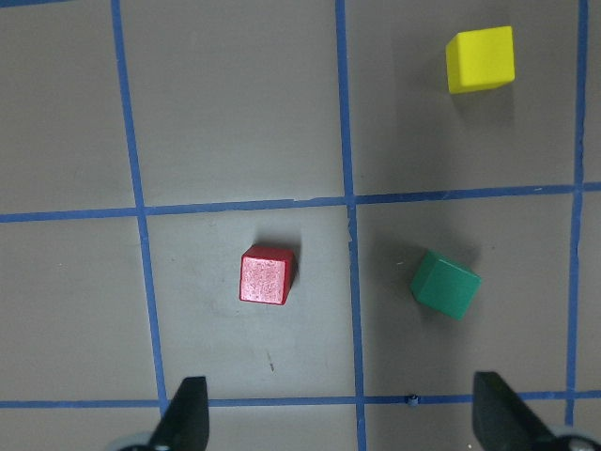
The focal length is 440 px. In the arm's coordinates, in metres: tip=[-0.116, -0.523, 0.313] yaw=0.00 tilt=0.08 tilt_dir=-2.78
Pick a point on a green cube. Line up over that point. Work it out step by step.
Green cube: at (445, 286)
Going straight down, the gripper lands at: (337, 236)
Offset right in the picture ~ 0.108 m
Offset up in the picture ~ -0.044 m
Picture right, in the arm's axes = (cos(yaw), sin(yaw)) = (cos(0.00), sin(0.00)) = (1.000, 0.000)
Picture up, in the arm's axes = (-sin(yaw), cos(yaw)) = (0.000, 1.000)
Move = offset right * picture right + offset up * picture up = 0.108 * (1.000, 0.000) + (-0.044) * (0.000, 1.000) = (0.108, -0.044) m
New position = tip + move = (-0.116, -0.523) + (0.108, -0.044) = (-0.008, -0.567) m
Length of the move = sqrt(0.108**2 + (-0.044)**2) = 0.117 m
Lined up already (within 0.02 m)? 0.117 >= 0.02, so no
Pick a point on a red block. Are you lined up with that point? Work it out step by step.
Red block: at (266, 272)
Going straight down, the gripper lands at: (337, 236)
Offset right in the picture ~ -0.074 m
Offset up in the picture ~ -0.029 m
Picture right, in the arm's axes = (cos(yaw), sin(yaw)) = (cos(0.00), sin(0.00)) = (1.000, 0.000)
Picture up, in the arm's axes = (-sin(yaw), cos(yaw)) = (0.000, 1.000)
Move = offset right * picture right + offset up * picture up = -0.074 * (1.000, 0.000) + (-0.029) * (0.000, 1.000) = (-0.074, -0.029) m
New position = tip + move = (-0.116, -0.523) + (-0.074, -0.029) = (-0.190, -0.552) m
Length of the move = sqrt((-0.074)**2 + (-0.029)**2) = 0.079 m
Lined up (within 0.02 m)? 0.079 >= 0.02, so no
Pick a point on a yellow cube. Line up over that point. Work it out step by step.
Yellow cube: at (479, 54)
Going straight down, the gripper lands at: (337, 236)
Offset right in the picture ~ 0.133 m
Offset up in the picture ~ 0.179 m
Picture right, in the arm's axes = (cos(yaw), sin(yaw)) = (cos(0.00), sin(0.00)) = (1.000, 0.000)
Picture up, in the arm's axes = (-sin(yaw), cos(yaw)) = (0.000, 1.000)
Move = offset right * picture right + offset up * picture up = 0.133 * (1.000, 0.000) + 0.179 * (0.000, 1.000) = (0.133, 0.179) m
New position = tip + move = (-0.116, -0.523) + (0.133, 0.179) = (0.017, -0.344) m
Length of the move = sqrt(0.133**2 + 0.179**2) = 0.223 m
Lined up already (within 0.02 m)? 0.223 >= 0.02, so no
